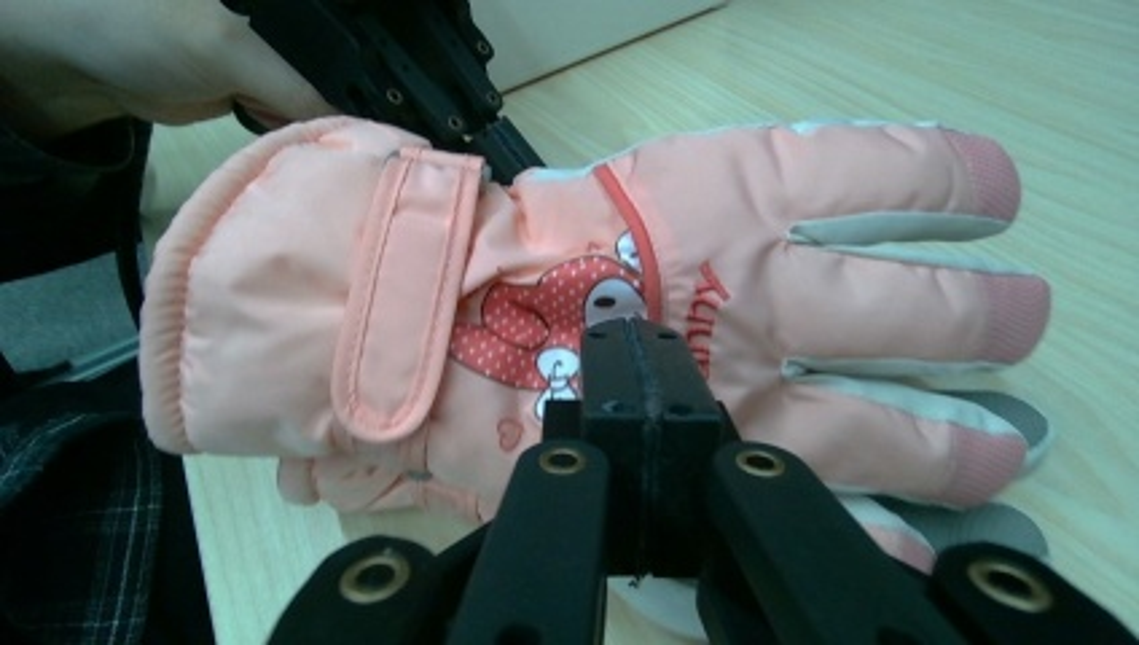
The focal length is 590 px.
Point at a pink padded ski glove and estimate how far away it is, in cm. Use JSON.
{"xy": [377, 288], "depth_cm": 13.7}
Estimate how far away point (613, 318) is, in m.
0.129
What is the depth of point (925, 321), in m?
0.114
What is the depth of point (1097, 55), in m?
0.304
